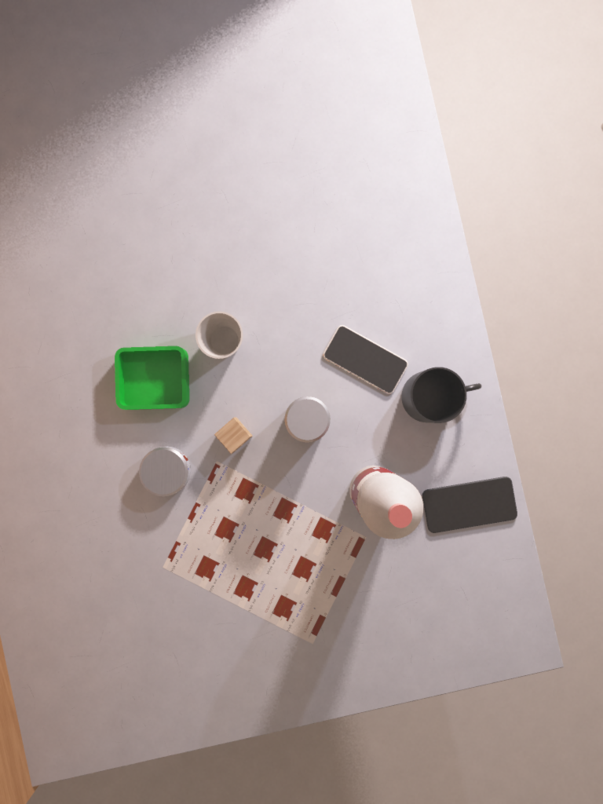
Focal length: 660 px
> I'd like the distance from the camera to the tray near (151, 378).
Around 117.6 cm
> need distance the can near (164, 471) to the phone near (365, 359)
Around 40.0 cm
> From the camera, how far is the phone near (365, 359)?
Around 117.2 cm
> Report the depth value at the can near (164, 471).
Around 114.0 cm
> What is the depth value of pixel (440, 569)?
Around 117.2 cm
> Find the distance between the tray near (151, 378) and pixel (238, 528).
Around 30.6 cm
